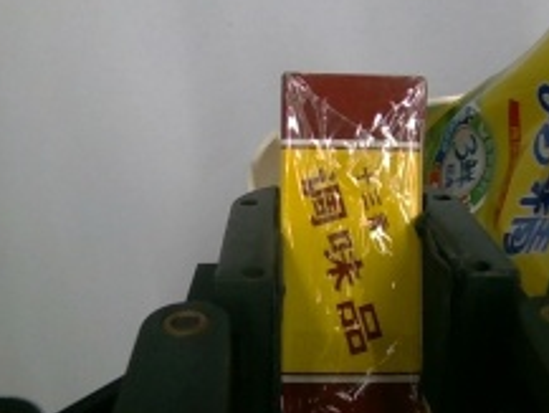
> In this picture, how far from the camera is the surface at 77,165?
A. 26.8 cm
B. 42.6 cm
A
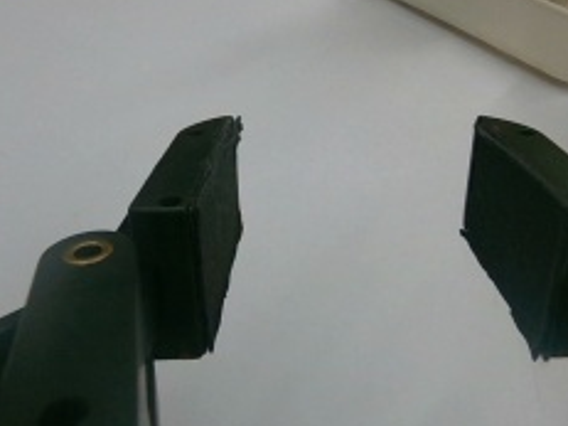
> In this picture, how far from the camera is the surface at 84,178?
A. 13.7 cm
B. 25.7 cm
B
